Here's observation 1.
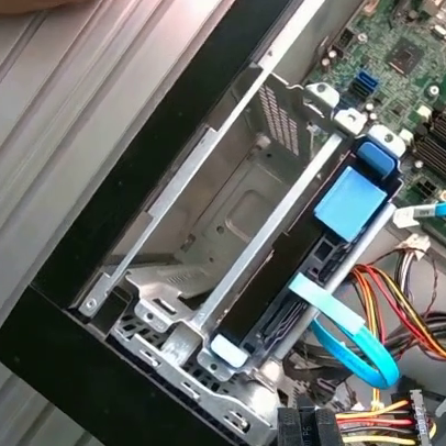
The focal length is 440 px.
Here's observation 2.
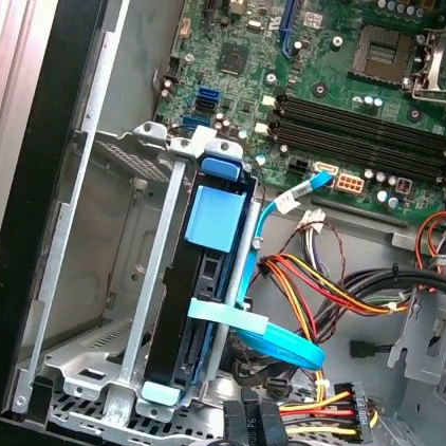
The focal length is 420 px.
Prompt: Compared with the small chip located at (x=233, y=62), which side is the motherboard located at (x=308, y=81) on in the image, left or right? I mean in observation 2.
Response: right

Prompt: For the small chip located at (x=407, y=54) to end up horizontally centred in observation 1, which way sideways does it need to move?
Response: left

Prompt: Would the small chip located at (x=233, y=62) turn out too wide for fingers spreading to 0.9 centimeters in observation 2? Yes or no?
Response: yes

